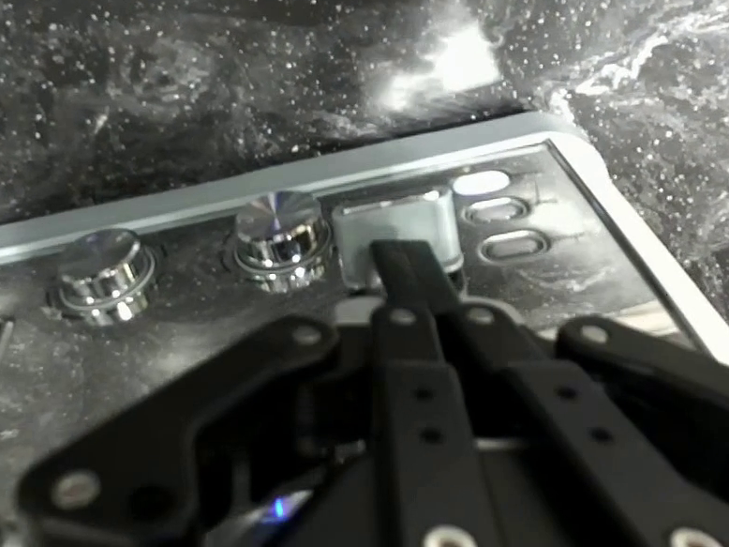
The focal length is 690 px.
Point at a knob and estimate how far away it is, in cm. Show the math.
Location: (107, 264)
Opposite edges: (57, 275), (152, 275)
Size in pixels = 152 - 57 = 95 px
Actual size ≈ 2.8 cm
Depth = focal length · actual size / size in pixels = 690 · 2.8 / 95 = 20.3 cm
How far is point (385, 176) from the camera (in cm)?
22.9
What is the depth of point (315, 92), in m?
0.24
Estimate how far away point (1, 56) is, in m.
0.23
